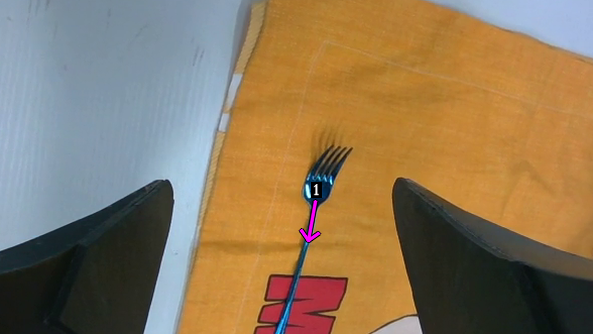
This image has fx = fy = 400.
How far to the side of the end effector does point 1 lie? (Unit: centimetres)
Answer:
2.3cm right
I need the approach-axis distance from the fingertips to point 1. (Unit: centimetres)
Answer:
approximately 5.9cm
